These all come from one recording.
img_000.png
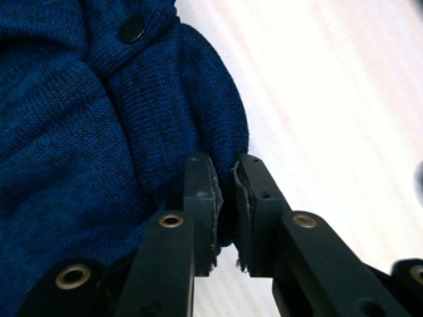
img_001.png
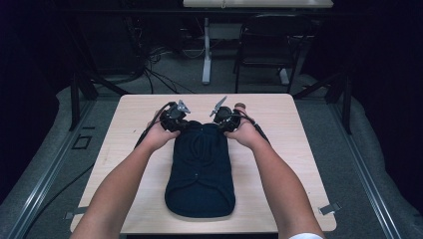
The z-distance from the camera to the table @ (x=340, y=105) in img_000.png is 23 cm.
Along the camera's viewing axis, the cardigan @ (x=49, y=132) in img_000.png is 9 cm out.
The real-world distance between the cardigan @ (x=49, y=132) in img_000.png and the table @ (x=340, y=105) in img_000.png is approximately 21 cm.
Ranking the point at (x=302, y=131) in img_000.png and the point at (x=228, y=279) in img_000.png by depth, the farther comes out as the point at (x=302, y=131) in img_000.png.
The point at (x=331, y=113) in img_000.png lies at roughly 22 cm from the camera.
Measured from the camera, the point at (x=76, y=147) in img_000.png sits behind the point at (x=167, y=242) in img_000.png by 3 cm.
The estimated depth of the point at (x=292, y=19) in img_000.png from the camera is 23 cm.
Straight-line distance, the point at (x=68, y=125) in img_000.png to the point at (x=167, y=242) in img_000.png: 6 cm.
